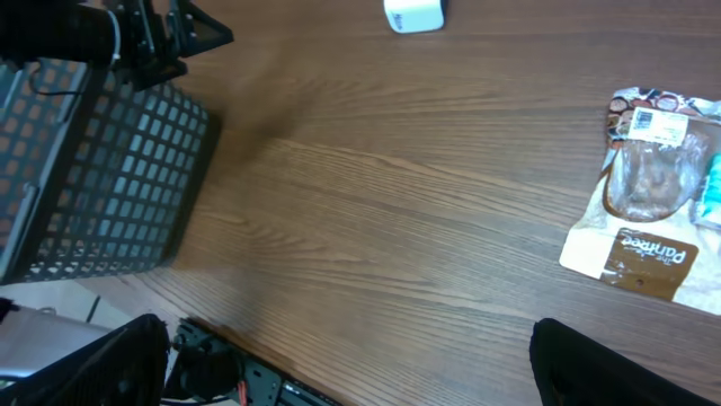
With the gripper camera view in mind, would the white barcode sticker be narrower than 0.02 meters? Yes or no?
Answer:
No.
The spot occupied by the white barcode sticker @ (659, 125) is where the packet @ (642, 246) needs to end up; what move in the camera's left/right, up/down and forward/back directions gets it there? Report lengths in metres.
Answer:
0.029 meters to the right, then 0.131 meters up, then 0.013 meters forward.
